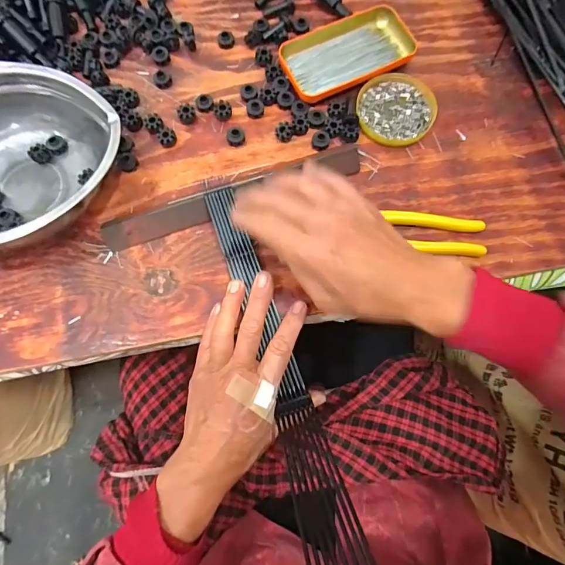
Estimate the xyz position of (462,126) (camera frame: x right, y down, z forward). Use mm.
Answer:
(197, -170, 415)

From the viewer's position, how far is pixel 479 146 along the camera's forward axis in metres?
0.405

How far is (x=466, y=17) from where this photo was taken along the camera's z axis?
0.459 m

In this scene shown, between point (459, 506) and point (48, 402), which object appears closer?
point (459, 506)

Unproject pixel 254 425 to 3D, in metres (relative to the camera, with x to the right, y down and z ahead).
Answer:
(-0.023, 0.119, 0.315)

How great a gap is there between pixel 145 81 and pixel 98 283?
0.242 metres

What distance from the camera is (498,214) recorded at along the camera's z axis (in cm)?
38.6

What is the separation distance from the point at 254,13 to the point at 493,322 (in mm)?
445

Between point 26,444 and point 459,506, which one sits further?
point 26,444

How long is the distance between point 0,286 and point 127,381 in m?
0.191

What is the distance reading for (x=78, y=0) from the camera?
443 mm

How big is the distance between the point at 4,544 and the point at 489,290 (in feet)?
4.330

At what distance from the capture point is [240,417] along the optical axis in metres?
0.312

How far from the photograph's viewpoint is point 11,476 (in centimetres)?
103.5

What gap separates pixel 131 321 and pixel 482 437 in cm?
40.8

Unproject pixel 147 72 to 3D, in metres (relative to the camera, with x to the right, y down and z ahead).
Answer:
(-0.156, -0.242, 0.438)

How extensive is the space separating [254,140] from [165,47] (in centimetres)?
15.7

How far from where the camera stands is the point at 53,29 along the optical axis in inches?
16.88

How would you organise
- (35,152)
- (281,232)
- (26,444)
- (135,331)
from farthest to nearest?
(26,444) > (35,152) > (135,331) > (281,232)

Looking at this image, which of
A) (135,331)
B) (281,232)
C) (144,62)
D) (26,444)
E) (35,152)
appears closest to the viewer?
(281,232)

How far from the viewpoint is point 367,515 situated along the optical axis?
15.21 inches

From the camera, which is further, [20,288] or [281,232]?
[20,288]

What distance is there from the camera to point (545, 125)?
1.352 feet
